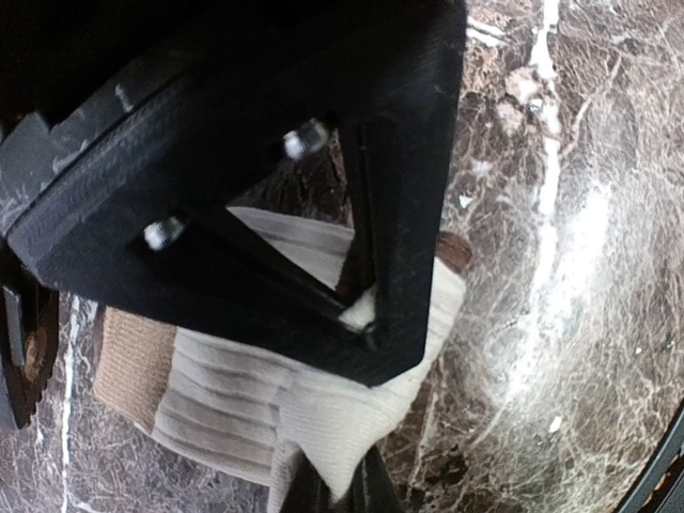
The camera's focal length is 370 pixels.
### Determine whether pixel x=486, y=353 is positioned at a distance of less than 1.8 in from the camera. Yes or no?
No

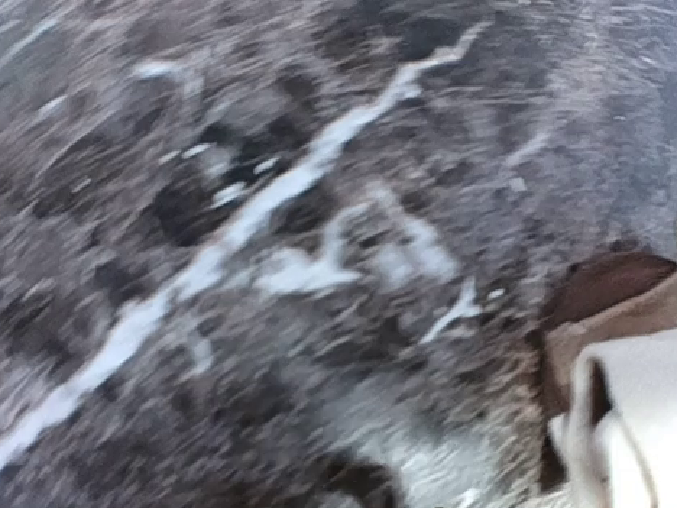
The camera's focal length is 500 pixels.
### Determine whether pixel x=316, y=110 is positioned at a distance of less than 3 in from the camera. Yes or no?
No

